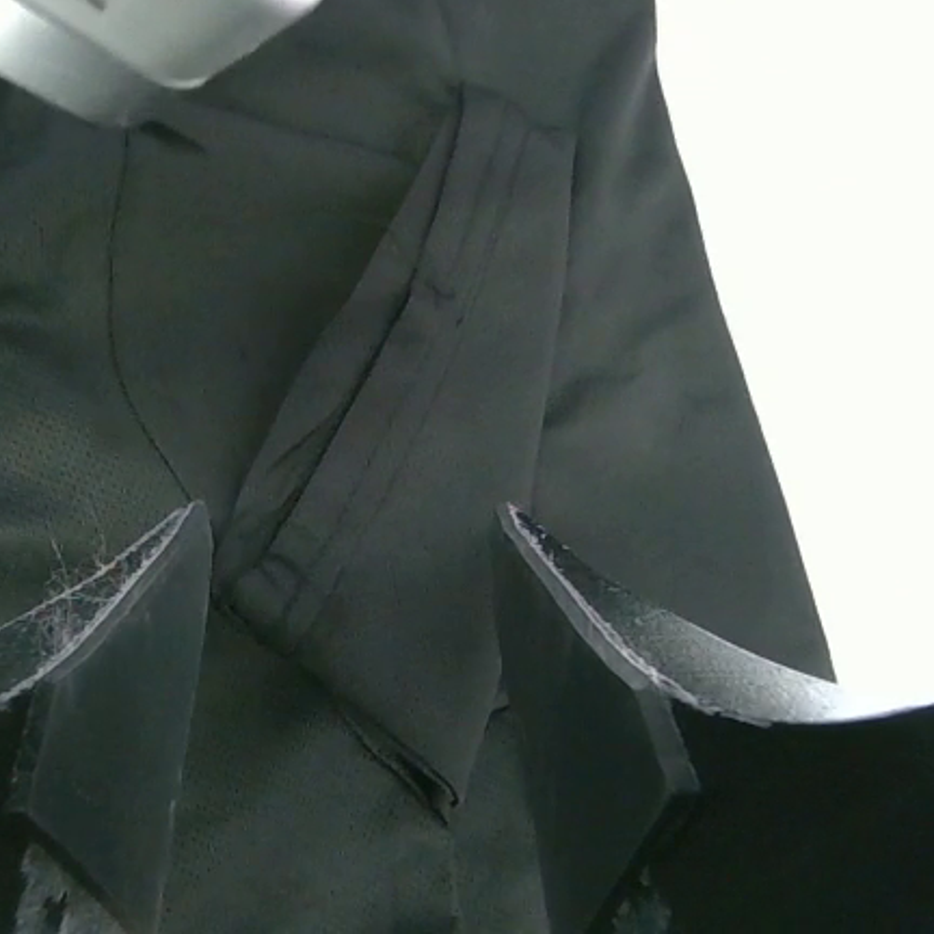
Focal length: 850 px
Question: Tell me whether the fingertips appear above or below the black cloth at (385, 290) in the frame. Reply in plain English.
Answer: In the frame, the fingertips are below the black cloth at (385, 290).

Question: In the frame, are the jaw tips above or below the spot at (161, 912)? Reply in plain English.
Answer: The jaw tips appear above the spot at (161, 912) in the frame.

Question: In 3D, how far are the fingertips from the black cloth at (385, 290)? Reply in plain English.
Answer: It measures 70 millimeters.

